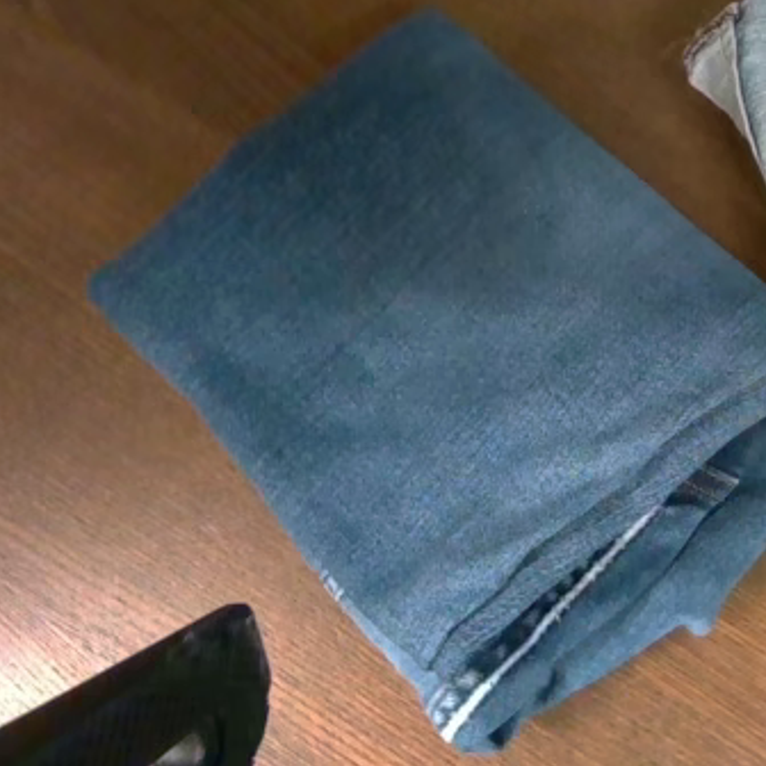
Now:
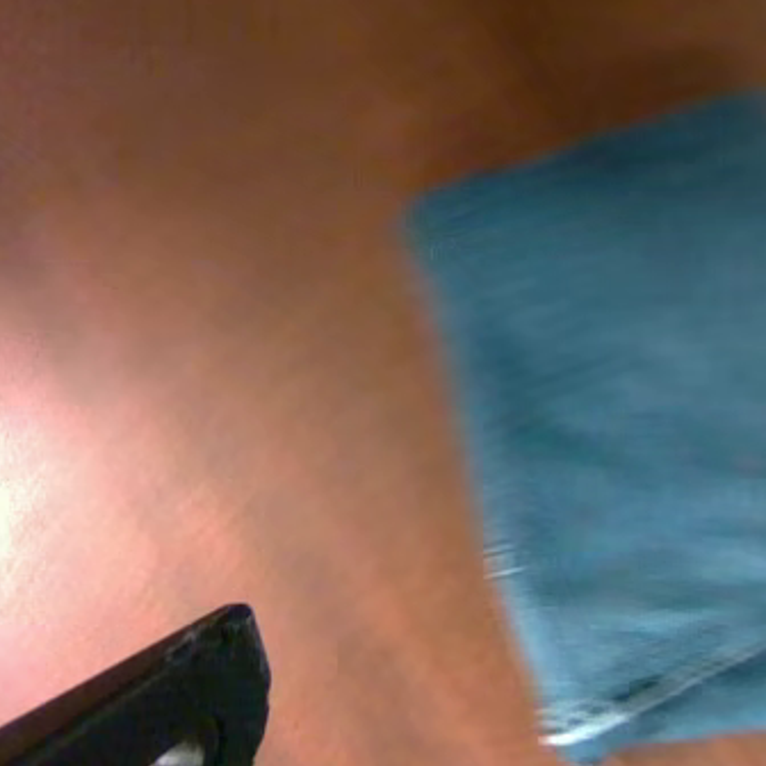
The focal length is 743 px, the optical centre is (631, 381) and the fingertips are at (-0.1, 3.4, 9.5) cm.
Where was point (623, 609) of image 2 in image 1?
[440, 578]
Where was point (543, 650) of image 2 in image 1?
[393, 651]
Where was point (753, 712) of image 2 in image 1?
[649, 621]
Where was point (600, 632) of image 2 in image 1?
[425, 611]
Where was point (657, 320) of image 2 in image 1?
[380, 282]
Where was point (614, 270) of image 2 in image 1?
[320, 251]
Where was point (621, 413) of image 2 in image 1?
[381, 386]
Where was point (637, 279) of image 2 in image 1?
[347, 249]
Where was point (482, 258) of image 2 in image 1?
[177, 299]
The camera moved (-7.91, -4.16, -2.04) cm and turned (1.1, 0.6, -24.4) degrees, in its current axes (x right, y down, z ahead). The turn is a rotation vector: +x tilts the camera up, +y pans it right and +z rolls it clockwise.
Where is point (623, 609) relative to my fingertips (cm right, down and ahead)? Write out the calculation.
Same point in image 1: (440, 578)
Lens distortion: small
Corrected for the turn = (440, 578) rotated by (-1.1, -0.6, 24.4) degrees = (363, 494)
Disparity in x = 363 − 623 = -260 px
Pixels from centre = 363 − 631 = -268 px
Depth = (focal length × move right − pixels from centre × move ahead) / disparity = (743 × (-7.91) − (-268) × (-2.04)) / (-260) = (-5877.13 − 546.72) / (-260) = -6423.85 / (-260) = 24.7 cm
Right of the camera = (x − centre x) × depth / focal length = (623 − 631) × 24.7 / 743 = -0.3 cm
Down from the camera = (y − centre y) × depth / focal length = (609 − 381) × 24.7 / 743 = 7.6 cm
Offset = (right, down, depth) − fingertips = (-0.3, 7.6, 24.7) − (-0.1, 3.4, 9.5) = (-0.2, 4.2, 15.2) cm
Between the fingers? no
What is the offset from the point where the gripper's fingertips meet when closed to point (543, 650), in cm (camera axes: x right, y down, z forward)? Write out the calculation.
Same point in image 1: (393, 651)
Lens distortion: small
Corrected for the turn = (393, 651) rotated by (-1.1, -0.6, 24.4) degrees = (289, 542)
Disparity in x = 289 − 543 = -254 px
Pixels from centre = 289 − 631 = -342 px
Depth = (focal length × move right − pixels from centre × move ahead) / disparity = (743 × (-7.91) − (-342) × (-2.04)) / (-254) = (-5877.13 − 697.68) / (-254) = -6574.81 / (-254) = 25.9 cm
Right of the camera = (x − centre x) × depth / focal length = (543 − 631) × 25.9 / 743 = -3.1 cm
Down from the camera = (y − centre y) × depth / focal length = (650 − 381) × 25.9 / 743 = 9.4 cm
Offset = (right, down, depth) − fingertips = (-3.1, 9.4, 25.9) − (-0.1, 3.4, 9.5) = (-3.0, 6.0, 16.4) cm
Between the fingers? no
